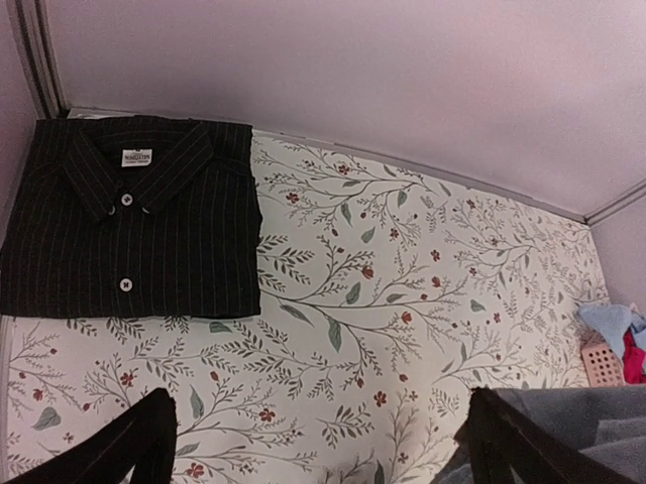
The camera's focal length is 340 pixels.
Of the black pinstriped shirt at (126, 217) and pixel (262, 146), is the latter farther from the camera? True or false?

true

What distance separates pixel (458, 265) from the camera? Answer in a sentence.

I'd estimate 47.2 cm.

Does pixel (71, 441) appear deeper in the image than pixel (370, 382)? True or false?

false

how far away is pixel (50, 152) from the camera in this shot
Answer in a sentence.

I'd estimate 29.5 cm.

Estimate depth: pixel (242, 460). Tell me briefly.

Depth: 27.5 cm.

